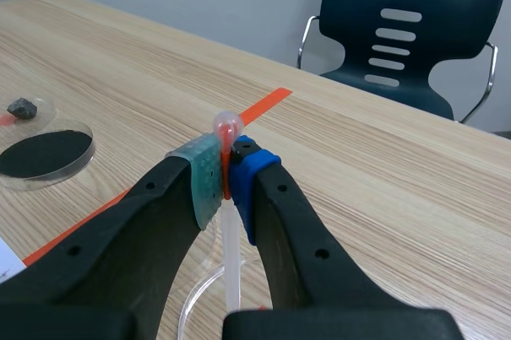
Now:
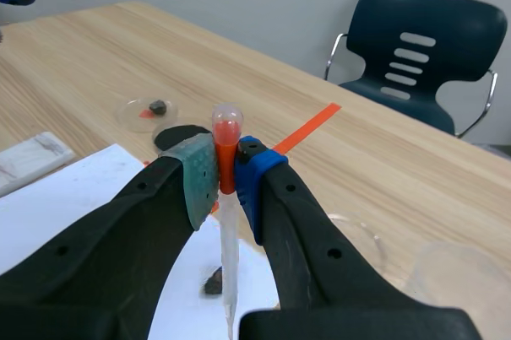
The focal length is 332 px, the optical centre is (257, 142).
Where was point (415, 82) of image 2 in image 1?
[403, 65]
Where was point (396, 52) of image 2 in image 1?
[378, 33]
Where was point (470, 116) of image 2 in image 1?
[471, 100]
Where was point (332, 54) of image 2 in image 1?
[303, 40]
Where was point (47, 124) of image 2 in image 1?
out of view
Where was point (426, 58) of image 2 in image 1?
[412, 37]
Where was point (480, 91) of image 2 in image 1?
[479, 69]
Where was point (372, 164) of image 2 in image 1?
[328, 169]
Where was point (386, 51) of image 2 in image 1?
[366, 33]
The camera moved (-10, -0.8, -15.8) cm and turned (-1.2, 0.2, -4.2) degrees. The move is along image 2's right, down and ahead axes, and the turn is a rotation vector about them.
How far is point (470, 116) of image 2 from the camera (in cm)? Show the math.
Same point in image 1: (471, 100)
Lens distortion: small
Without the rotation = (471, 100) rotated by (1.2, -0.2, 4.2) degrees = (473, 109)
Shift in y = 109 − 116 = -7 px, too small to triangulate
Depth ≈ 137.1 cm
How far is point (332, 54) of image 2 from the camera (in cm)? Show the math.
Same point in image 1: (303, 40)
Lens distortion: small
Without the rotation = (303, 40) rotated by (1.2, -0.2, 4.2) degrees = (310, 36)
Shift in x = 310 − 332 = -22 px
Pixels from centre = 310 − 257 = 53 px
Depth = (focal length × move right − pixels from centre × move ahead) / shift = (332 × (-10) − 53 × (-15.8)) / (-22) = (-3320 − (-837.4)) / (-22) = -2482.6 / (-22) = 112.8 cm
